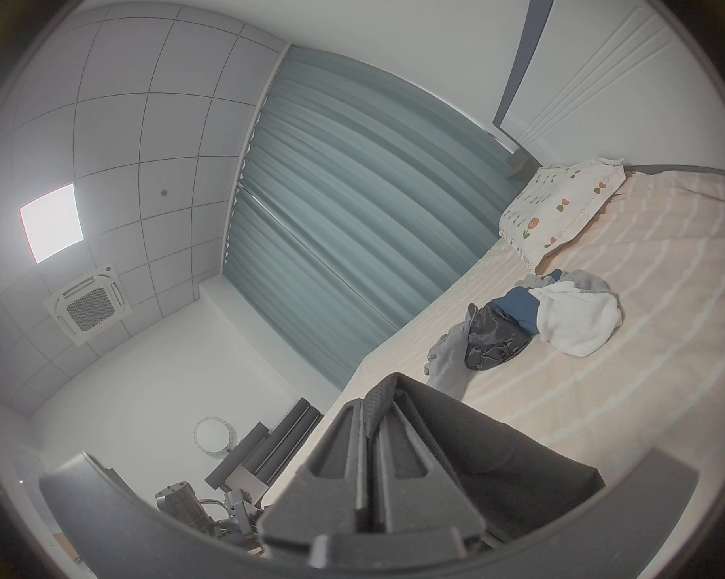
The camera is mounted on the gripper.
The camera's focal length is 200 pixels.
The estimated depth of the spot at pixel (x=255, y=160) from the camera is 1.89 meters.
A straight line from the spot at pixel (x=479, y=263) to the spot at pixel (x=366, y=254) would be 0.99 meters long.
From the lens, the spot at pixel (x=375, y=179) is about 1.50 meters away.
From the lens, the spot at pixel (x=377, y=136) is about 1.35 meters away.
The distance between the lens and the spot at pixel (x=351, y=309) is 2.14 meters.
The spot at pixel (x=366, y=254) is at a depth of 1.81 meters.
